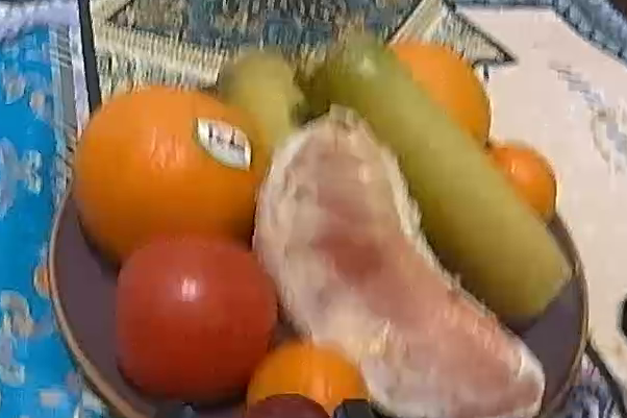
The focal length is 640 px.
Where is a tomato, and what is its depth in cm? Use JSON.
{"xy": [194, 315], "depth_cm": 16.4}
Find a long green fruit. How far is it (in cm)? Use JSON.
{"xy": [459, 200], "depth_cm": 20.0}
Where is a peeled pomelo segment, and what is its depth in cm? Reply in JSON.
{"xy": [392, 294], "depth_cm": 18.0}
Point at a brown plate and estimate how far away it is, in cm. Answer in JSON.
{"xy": [563, 336], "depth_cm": 20.5}
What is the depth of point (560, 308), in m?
0.215
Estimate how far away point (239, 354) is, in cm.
17.0
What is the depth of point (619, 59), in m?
0.368
